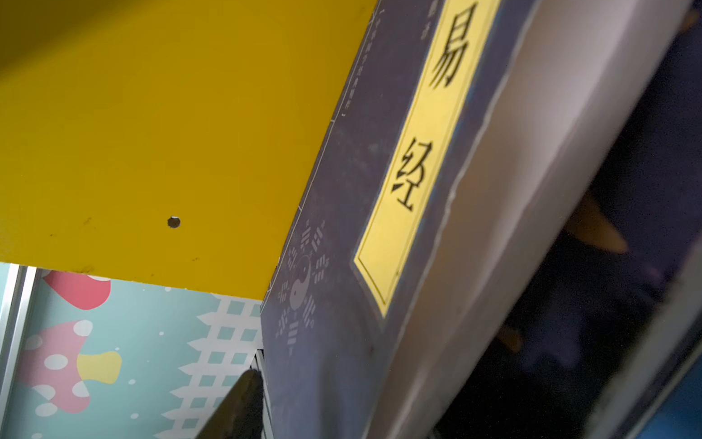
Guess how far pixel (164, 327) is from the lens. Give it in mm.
561 mm.
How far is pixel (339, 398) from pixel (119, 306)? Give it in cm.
59.2 cm.
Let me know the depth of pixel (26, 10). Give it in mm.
103 mm.
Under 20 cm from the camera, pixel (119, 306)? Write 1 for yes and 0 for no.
0
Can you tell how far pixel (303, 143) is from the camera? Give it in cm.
16.6 cm.
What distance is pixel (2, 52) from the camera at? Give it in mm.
104 mm.
